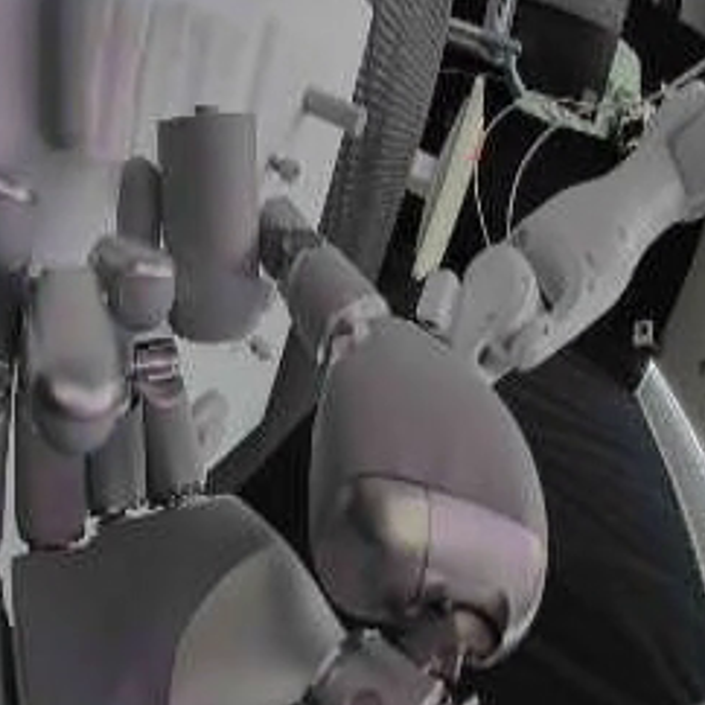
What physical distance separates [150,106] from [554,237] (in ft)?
1.365

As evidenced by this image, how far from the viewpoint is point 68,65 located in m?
0.086

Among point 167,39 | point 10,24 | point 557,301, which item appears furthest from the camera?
point 557,301

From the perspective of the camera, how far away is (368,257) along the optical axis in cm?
61.1

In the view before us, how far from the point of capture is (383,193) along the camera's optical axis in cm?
55.7

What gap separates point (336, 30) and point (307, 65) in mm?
49

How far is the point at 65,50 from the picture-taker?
0.275ft

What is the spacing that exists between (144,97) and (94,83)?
3.7cm

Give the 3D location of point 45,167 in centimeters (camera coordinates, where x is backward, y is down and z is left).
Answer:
(-10.2, -5.3, 10.8)

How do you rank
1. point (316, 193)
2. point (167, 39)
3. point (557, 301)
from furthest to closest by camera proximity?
point (557, 301) > point (316, 193) > point (167, 39)

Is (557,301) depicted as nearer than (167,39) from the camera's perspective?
No

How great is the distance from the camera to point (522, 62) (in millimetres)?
1080

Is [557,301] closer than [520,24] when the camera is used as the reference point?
Yes

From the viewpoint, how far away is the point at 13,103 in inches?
3.15

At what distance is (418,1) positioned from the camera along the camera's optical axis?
41.4 centimetres

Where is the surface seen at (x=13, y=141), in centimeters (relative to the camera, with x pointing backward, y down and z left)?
(-8.6, -5.5, 10.9)

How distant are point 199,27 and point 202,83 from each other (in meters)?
0.023

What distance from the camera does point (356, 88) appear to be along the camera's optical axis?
337 mm

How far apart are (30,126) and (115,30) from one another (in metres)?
0.041

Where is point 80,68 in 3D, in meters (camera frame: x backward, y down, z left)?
(-0.090, -0.074, 0.084)

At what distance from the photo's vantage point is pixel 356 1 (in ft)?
0.887

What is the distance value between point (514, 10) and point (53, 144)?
53.97 inches

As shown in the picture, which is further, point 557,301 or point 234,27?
point 557,301
